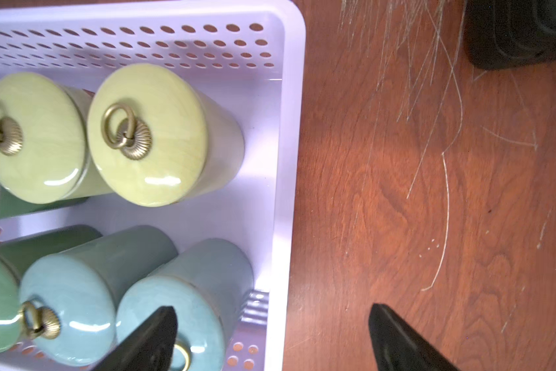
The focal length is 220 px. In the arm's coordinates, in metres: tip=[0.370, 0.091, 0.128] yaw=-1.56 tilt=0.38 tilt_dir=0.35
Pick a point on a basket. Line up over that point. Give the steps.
Basket: at (233, 45)
Going straight down, the gripper lands at: (285, 281)
Offset right in the image: about -0.041 m
Offset up in the image: about 0.139 m
Image right, in the arm's axes = (cos(yaw), sin(yaw)) = (cos(-1.56), sin(-1.56)) = (0.011, -1.000)
Image up, in the arm's axes = (-sin(yaw), cos(yaw)) = (1.000, 0.011)
Move = offset right * image right + offset up * image up = -0.041 * (0.011, -1.000) + 0.139 * (1.000, 0.011) = (0.139, 0.043) m
Target = tip + move = (0.370, 0.091) + (0.139, 0.043) = (0.509, 0.134) m
Length of the move = sqrt(0.139^2 + 0.043^2) = 0.145 m
Lined up before the move (within 0.02 m)? 0.145 >= 0.02, so no
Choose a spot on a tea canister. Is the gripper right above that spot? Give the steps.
Tea canister: at (75, 283)
Going straight down, the gripper lands at: (285, 281)
Offset right in the image: about -0.139 m
Offset up in the image: about -0.010 m
Image right, in the arm's axes = (cos(yaw), sin(yaw)) = (cos(-1.56), sin(-1.56)) = (0.011, -1.000)
Image up, in the arm's axes = (-sin(yaw), cos(yaw)) = (1.000, 0.011)
Move = offset right * image right + offset up * image up = -0.139 * (0.011, -1.000) + (-0.010) * (1.000, 0.011) = (-0.012, 0.139) m
Target = tip + move = (0.370, 0.091) + (-0.012, 0.139) = (0.358, 0.230) m
Length of the move = sqrt((-0.012)^2 + 0.139^2) = 0.140 m
Lined up (within 0.02 m)? 0.140 >= 0.02, so no
